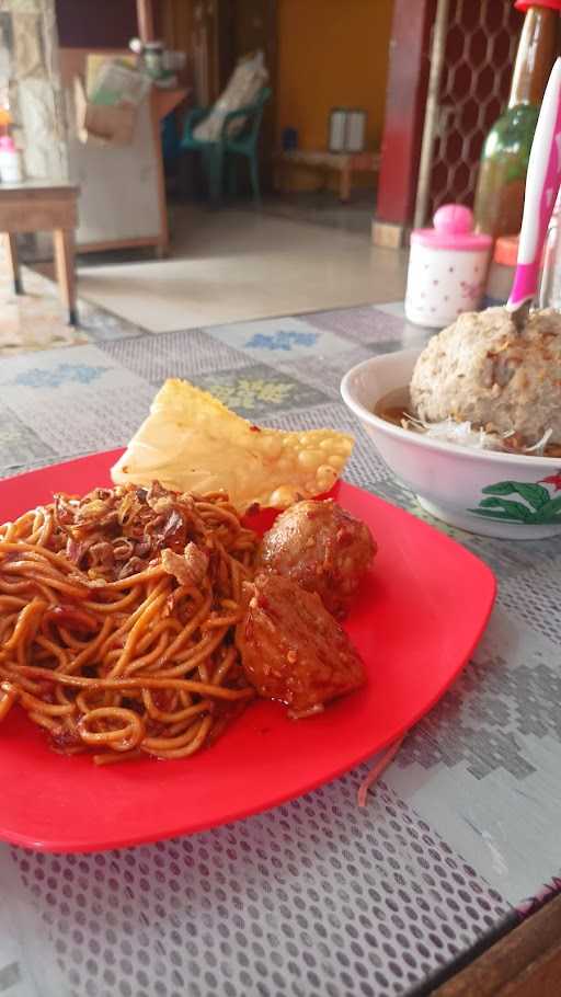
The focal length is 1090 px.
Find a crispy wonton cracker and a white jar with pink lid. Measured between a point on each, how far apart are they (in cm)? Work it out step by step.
Crispy wonton cracker: pixel (228, 454), depth: about 48.6 cm
White jar with pink lid: pixel (446, 268), depth: about 76.6 cm
Offset in the image plane: about 19.8 cm
Depth offset = 76.6 - 48.6 = 28.0 cm
Distance = sqrt(offset in the image plane^2 + depth offset^2) = sqrt(19.8^2 + 28.0^2) = 34.3 cm
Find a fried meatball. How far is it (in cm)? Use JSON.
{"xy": [294, 646], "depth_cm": 39.6}
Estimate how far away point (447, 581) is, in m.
0.43
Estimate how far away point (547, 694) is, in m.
0.42
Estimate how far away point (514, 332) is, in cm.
46.3
